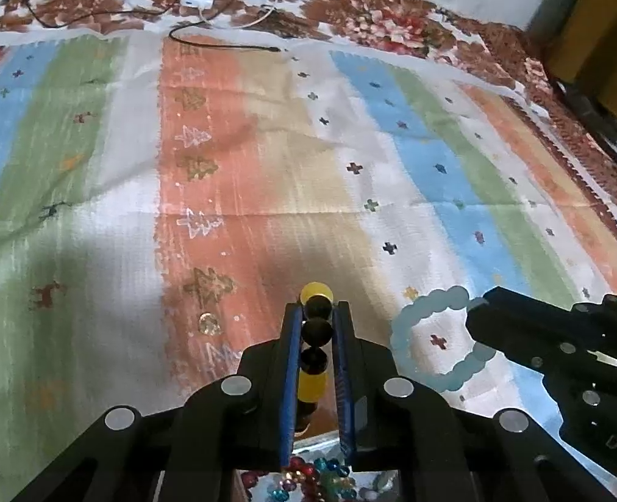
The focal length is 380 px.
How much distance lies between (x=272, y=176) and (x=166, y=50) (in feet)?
0.987

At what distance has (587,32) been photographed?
0.822 meters

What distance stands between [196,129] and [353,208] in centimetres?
20.9

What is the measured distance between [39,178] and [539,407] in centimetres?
56.6

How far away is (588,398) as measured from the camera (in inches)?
3.47

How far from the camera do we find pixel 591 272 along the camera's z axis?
49.4 centimetres

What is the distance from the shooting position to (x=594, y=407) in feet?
0.276

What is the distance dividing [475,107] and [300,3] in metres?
0.463

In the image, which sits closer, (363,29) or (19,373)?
(19,373)

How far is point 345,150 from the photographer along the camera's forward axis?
0.467 m

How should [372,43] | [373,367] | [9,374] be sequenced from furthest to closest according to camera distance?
1. [372,43]
2. [9,374]
3. [373,367]

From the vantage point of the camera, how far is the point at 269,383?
0.084m

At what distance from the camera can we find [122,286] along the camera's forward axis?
27.9 centimetres

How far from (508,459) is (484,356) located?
0.384ft

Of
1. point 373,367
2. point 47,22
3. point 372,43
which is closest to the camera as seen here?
point 373,367

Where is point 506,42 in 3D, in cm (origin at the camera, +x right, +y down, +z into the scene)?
(64.1, -66.1, 94.8)

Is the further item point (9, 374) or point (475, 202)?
point (475, 202)

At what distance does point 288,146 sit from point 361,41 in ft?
1.542

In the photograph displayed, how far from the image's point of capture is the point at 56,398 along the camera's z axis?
207 millimetres

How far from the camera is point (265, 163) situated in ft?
1.349

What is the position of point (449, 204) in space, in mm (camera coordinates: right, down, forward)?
(183, -59, 461)

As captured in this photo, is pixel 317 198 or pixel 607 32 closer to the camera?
pixel 317 198

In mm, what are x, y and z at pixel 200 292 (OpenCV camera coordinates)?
(-89, 35, 301)
